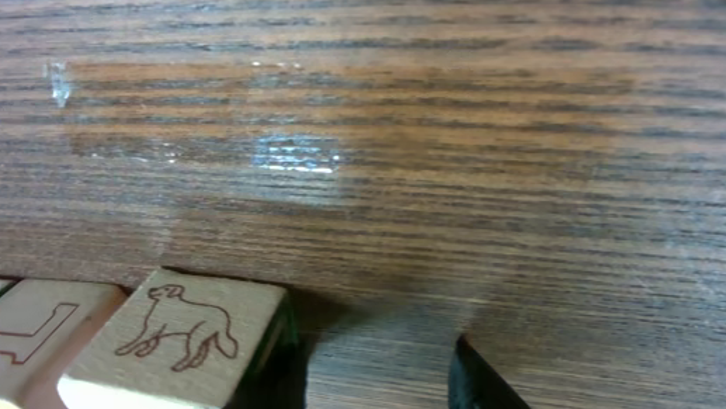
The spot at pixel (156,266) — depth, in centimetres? 10.0 cm
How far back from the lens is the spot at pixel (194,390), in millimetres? 78 mm
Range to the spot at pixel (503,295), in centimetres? 8.3 cm
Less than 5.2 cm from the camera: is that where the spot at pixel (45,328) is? no
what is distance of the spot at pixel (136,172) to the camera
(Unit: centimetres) 8.5 cm
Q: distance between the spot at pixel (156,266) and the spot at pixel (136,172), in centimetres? 2.4 cm
